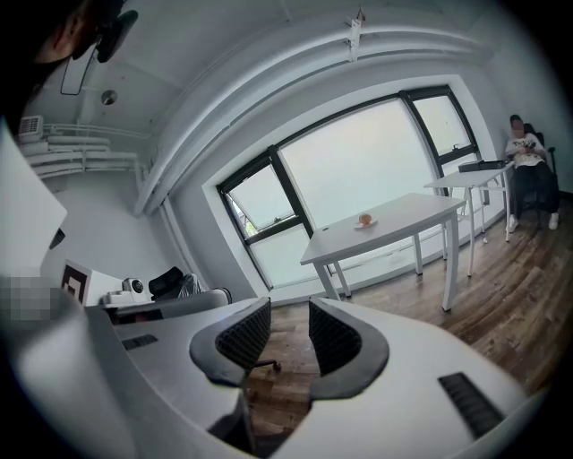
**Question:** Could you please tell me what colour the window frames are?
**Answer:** Black

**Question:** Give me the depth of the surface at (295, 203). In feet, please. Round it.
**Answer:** 5 feet.

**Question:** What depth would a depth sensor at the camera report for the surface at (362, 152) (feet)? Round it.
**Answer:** 4 feet.

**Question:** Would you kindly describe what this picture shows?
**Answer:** A fisheye view of a room with white tables, large windows and a wooden floor, with a person sitting on a chair at the right and dark gripper fingers in the foreground.

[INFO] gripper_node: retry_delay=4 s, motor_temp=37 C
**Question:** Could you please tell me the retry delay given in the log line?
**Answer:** 4 s

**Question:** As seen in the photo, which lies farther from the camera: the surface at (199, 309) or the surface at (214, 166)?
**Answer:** The surface at (214, 166).

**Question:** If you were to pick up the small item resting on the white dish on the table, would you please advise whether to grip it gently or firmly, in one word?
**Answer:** Gently

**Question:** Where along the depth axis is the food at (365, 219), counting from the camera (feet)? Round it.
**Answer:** 2 feet.

